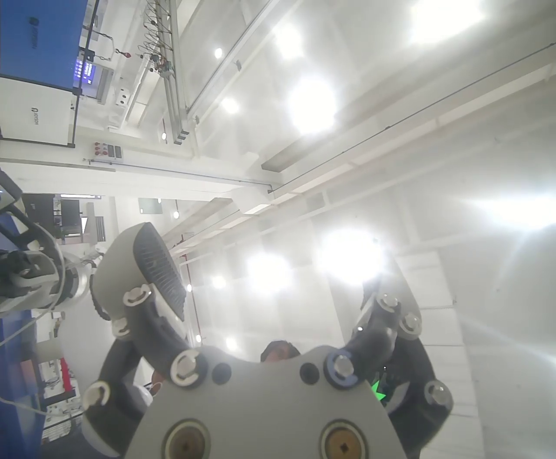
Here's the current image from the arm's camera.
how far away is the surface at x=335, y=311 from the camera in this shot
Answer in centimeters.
I'd estimate 555.3cm.
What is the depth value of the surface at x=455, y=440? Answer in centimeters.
338.9cm or so.
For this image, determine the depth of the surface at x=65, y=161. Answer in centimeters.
I'd estimate 345.5cm.
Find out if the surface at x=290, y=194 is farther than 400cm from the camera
Yes
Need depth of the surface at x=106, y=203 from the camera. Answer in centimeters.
It's roughly 684.0cm from the lens.
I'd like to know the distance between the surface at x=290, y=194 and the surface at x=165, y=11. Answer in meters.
Roughly 5.379m in a straight line.
